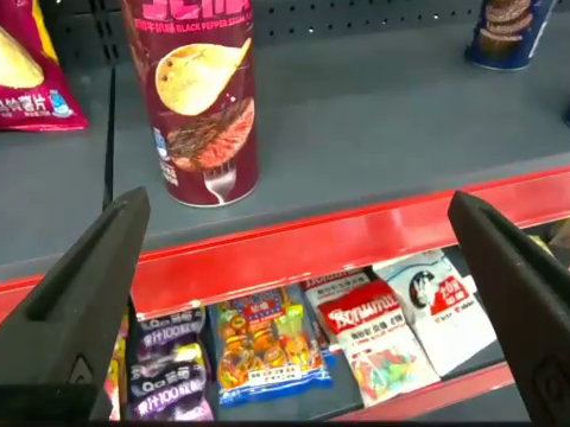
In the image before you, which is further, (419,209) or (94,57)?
(94,57)

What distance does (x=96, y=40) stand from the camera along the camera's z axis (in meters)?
0.407

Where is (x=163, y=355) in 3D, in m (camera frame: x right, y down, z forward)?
(-0.177, 0.207, 0.561)

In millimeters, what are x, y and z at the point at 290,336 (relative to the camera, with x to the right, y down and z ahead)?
(8, 185, 585)

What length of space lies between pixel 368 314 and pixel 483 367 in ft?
0.650

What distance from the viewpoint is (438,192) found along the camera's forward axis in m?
0.272

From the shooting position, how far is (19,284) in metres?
0.210

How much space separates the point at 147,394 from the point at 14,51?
43.9cm

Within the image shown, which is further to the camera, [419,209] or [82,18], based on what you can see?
[82,18]

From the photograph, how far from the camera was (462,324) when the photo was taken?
0.633 metres

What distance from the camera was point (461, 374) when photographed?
2.004 feet

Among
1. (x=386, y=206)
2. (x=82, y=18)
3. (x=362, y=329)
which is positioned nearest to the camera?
(x=386, y=206)

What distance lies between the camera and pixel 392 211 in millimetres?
261

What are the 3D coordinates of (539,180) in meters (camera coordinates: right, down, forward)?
(0.187, -0.024, 0.294)

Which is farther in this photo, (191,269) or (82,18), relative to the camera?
(82,18)

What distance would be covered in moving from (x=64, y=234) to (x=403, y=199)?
0.710 ft

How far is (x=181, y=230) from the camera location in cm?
23.4

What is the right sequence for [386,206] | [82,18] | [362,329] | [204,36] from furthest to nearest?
1. [362,329]
2. [82,18]
3. [386,206]
4. [204,36]

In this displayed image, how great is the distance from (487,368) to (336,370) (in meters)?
0.244

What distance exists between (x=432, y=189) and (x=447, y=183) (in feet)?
0.039

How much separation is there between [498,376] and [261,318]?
0.392 m

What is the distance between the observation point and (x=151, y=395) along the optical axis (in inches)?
20.65

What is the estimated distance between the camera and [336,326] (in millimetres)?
606
